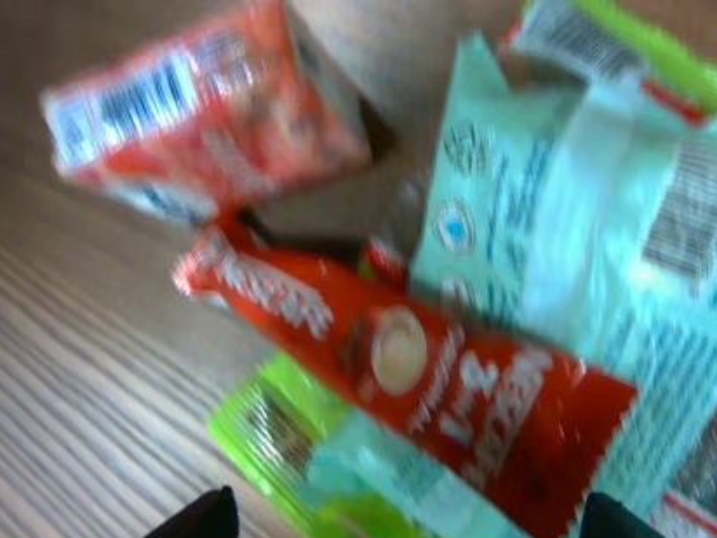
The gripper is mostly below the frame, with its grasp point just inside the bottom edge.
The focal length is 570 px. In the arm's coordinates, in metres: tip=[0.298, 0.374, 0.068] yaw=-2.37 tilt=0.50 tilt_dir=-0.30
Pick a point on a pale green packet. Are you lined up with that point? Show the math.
Pale green packet: at (275, 420)
Going straight down, the gripper lands at: (436, 479)
Offset right in the picture ≈ -0.057 m
Offset up in the picture ≈ 0.003 m
Picture right, in the arm's axes = (cos(yaw), sin(yaw)) = (cos(-2.37), sin(-2.37)) = (-0.717, -0.697)
Picture up, in the arm's axes = (-sin(yaw), cos(yaw)) = (0.697, -0.717)
Move = offset right * picture right + offset up * picture up = -0.057 * (-0.717, -0.697) + 0.003 * (0.697, -0.717) = (0.043, 0.038) m
Target = tip + move = (0.298, 0.374) + (0.043, 0.038) = (0.341, 0.412) m
Distance to move = sqrt(0.043^2 + 0.038^2) = 0.057 m
Lined up (within 0.02 m)? 0.057 >= 0.02, so no
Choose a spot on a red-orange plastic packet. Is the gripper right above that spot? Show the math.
Red-orange plastic packet: at (500, 403)
Going straight down, the gripper lands at: (436, 479)
Offset right in the picture ≈ 0.014 m
Offset up in the picture ≈ 0.017 m
Picture right, in the arm's axes = (cos(yaw), sin(yaw)) = (cos(-2.37), sin(-2.37)) = (-0.717, -0.697)
Picture up, in the arm's axes = (-sin(yaw), cos(yaw)) = (0.697, -0.717)
Move = offset right * picture right + offset up * picture up = 0.014 * (-0.717, -0.697) + 0.017 * (0.697, -0.717) = (0.002, -0.022) m
Target = tip + move = (0.298, 0.374) + (0.002, -0.022) = (0.300, 0.352) m
Distance to move = sqrt(0.002^2 + (-0.022)^2) = 0.022 m
Lined up (within 0.02 m)? 0.022 >= 0.02, so no
